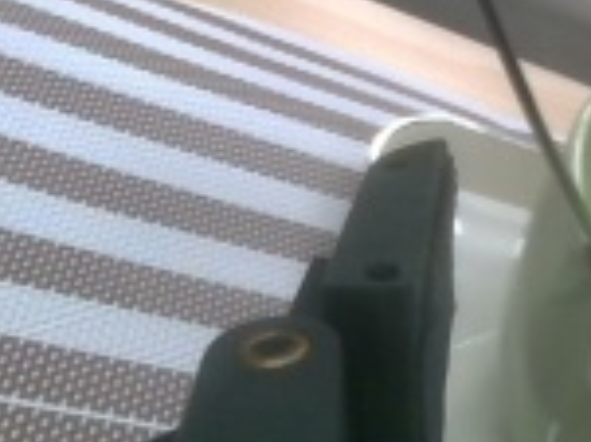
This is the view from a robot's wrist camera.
sensor-to-spot at pixel [60, 377] distance: 16.3 cm.
the spot at pixel [522, 322] range from camera: 15.6 cm.
front-most of the spot at pixel [17, 314], the spot at pixel [84, 48]: The spot at pixel [17, 314].
farther from lens, the spot at pixel [162, 428] or the spot at pixel [248, 146]: The spot at pixel [248, 146].
